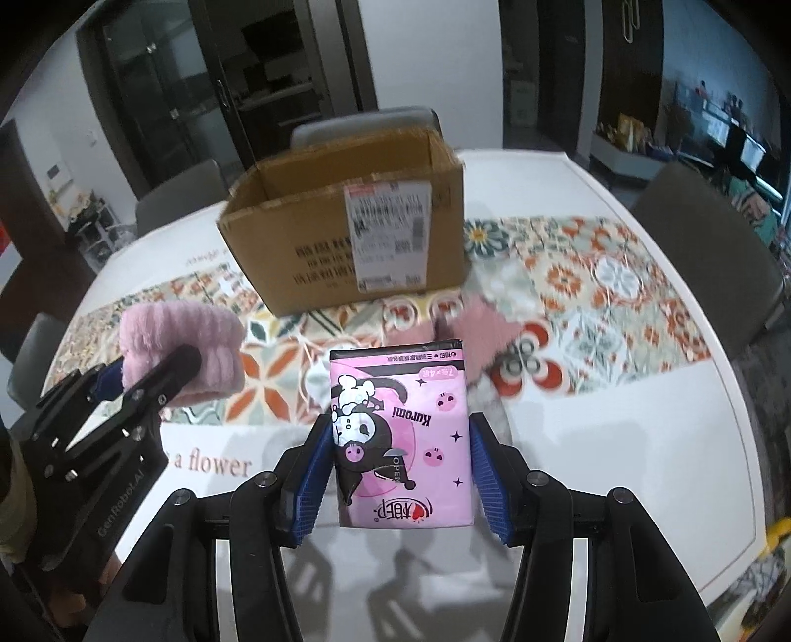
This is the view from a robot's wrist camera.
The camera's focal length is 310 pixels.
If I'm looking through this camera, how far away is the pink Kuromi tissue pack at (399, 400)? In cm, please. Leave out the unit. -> 10.8
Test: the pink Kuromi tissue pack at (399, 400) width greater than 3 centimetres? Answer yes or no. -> yes
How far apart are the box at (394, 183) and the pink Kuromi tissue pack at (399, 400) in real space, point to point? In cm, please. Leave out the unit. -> 19.2
